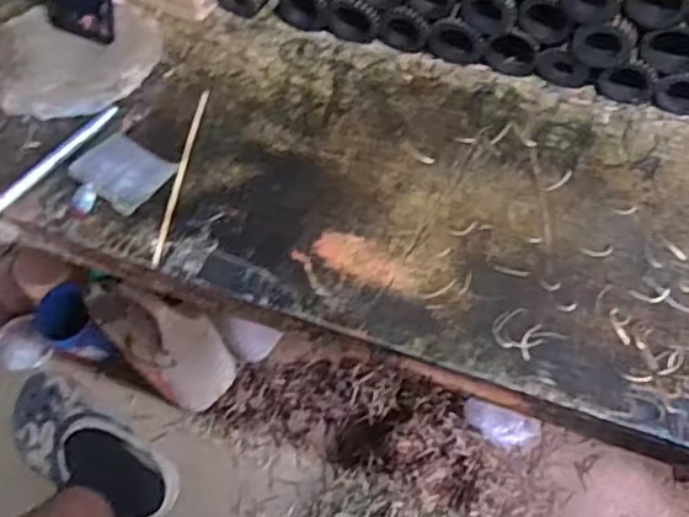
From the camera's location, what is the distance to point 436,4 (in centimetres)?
66.7

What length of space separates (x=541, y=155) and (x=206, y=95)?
33.1cm

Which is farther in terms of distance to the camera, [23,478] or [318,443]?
[23,478]

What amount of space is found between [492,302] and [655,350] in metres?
0.13

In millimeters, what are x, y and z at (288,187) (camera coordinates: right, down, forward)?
(-48, -66, 638)

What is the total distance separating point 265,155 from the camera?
0.66 metres

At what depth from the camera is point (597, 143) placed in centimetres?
64.4

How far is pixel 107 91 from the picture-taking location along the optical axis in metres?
0.70

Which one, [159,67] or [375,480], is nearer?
[159,67]

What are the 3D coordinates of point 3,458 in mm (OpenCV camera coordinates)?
(-514, 297, 1162)

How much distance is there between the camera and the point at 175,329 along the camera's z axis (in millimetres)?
924

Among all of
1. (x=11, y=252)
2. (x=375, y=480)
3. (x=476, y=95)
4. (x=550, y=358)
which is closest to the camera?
(x=550, y=358)

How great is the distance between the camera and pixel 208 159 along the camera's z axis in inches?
25.76

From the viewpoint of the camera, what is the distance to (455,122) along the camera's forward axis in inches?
26.20

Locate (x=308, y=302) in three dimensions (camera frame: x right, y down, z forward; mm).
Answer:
(-27, 32, 571)

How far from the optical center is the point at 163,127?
26.57 inches

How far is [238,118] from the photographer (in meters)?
0.68

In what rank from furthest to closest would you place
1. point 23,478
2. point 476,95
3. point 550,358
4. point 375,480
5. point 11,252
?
point 23,478 > point 11,252 > point 375,480 > point 476,95 > point 550,358

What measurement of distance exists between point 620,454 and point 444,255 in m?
0.57

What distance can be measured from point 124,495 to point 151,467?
0.05 m

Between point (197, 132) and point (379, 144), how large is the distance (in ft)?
0.56

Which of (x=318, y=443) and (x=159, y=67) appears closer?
(x=159, y=67)

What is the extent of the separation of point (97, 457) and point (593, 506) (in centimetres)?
66.1
